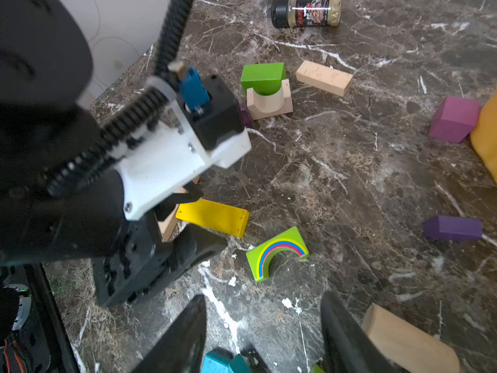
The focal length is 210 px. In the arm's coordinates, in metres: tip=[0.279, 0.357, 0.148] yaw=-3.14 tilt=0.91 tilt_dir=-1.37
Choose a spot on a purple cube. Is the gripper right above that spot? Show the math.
Purple cube: at (453, 125)
Going straight down, the gripper lands at: (294, 294)
Gap right in the picture ≈ 0.172 m
Gap up in the picture ≈ 0.148 m
Picture right, in the arm's axes = (cos(yaw), sin(yaw)) = (cos(-3.14), sin(-3.14)) = (-1.000, -0.002)
Picture up, in the arm's axes = (-sin(yaw), cos(yaw)) = (0.002, -1.000)
Move = gap right · picture right + gap up · picture up = 0.172 · (-1.000, -0.002) + 0.148 · (0.002, -1.000) = (-0.172, -0.148) m
Goal = tip + move = (0.279, 0.357) + (-0.172, -0.148) = (0.107, 0.209) m
Length of the move = √((-0.172)² + (-0.148)²) = 0.227 m
Lined up (within 0.02 m)? 0.227 ≥ 0.02, so no
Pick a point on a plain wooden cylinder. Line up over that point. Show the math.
Plain wooden cylinder: at (405, 345)
Going straight down, the gripper lands at: (294, 294)
Gap right in the picture ≈ 0.086 m
Gap up in the picture ≈ -0.031 m
Picture right, in the arm's axes = (cos(yaw), sin(yaw)) = (cos(-3.14), sin(-3.14)) = (-1.000, -0.002)
Picture up, in the arm's axes = (-sin(yaw), cos(yaw)) = (0.002, -1.000)
Move = gap right · picture right + gap up · picture up = 0.086 · (-1.000, -0.002) + (-0.031) · (0.002, -1.000) = (-0.086, 0.031) m
Goal = tip + move = (0.279, 0.357) + (-0.086, 0.031) = (0.193, 0.388) m
Length of the move = √((-0.086)² + 0.031²) = 0.091 m
Lined up to begin with (within 0.02 m)? 0.091 ≥ 0.02, so no
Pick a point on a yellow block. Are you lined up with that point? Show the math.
Yellow block: at (213, 215)
Going straight down, the gripper lands at: (294, 294)
Gap right in the picture ≈ -0.092 m
Gap up in the picture ≈ 0.078 m
Picture right, in the arm's axes = (cos(yaw), sin(yaw)) = (cos(-3.14), sin(-3.14)) = (-1.000, -0.002)
Picture up, in the arm's axes = (-sin(yaw), cos(yaw)) = (0.002, -1.000)
Move = gap right · picture right + gap up · picture up = -0.092 · (-1.000, -0.002) + 0.078 · (0.002, -1.000) = (0.092, -0.078) m
Goal = tip + move = (0.279, 0.357) + (0.092, -0.078) = (0.371, 0.279) m
Length of the move = √(0.092² + (-0.078)²) = 0.121 m
Lined up (within 0.02 m)? 0.121 ≥ 0.02, so no
